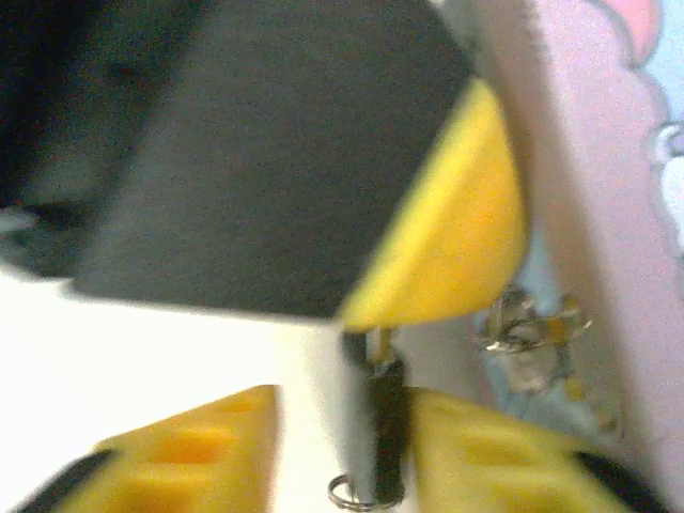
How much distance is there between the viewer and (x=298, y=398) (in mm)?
132

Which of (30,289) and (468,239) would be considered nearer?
(468,239)

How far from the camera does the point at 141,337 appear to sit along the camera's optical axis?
0.134 m

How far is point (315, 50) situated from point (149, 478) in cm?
6.0

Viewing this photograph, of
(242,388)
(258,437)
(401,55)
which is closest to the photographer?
(401,55)

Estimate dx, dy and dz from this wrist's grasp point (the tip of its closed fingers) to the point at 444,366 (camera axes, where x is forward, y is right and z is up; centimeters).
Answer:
(3.7, 3.1, -0.1)

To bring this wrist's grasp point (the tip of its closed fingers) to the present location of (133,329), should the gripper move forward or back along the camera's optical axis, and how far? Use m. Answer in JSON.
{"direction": "forward", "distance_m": 0.040}

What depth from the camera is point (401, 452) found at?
0.272ft

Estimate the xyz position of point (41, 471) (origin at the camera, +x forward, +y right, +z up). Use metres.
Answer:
(0.132, -0.095, -0.068)

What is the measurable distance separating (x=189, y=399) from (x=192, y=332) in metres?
0.021

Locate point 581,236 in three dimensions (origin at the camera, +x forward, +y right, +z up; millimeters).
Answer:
(62, 36, 3)

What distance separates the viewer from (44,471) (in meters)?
0.132

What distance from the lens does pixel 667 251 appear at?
0.057m

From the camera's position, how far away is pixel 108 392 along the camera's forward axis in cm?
13.3

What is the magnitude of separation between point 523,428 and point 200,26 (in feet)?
0.248

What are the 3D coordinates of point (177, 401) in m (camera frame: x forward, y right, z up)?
(0.133, -0.051, -0.046)

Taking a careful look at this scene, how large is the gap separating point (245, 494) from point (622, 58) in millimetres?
80

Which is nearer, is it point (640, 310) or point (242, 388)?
point (640, 310)

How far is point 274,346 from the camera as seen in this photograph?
13.3cm

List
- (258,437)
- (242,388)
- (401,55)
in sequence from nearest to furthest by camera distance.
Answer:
(401,55) < (258,437) < (242,388)

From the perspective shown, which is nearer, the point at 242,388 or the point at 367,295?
the point at 367,295

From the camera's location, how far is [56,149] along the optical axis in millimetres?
54

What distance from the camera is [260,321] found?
0.437 feet

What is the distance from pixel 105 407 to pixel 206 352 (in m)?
0.037

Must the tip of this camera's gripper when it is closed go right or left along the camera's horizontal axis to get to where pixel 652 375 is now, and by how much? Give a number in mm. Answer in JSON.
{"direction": "right", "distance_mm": 42}

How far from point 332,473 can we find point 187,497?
0.260ft

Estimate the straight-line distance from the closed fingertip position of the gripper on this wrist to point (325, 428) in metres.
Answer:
0.043
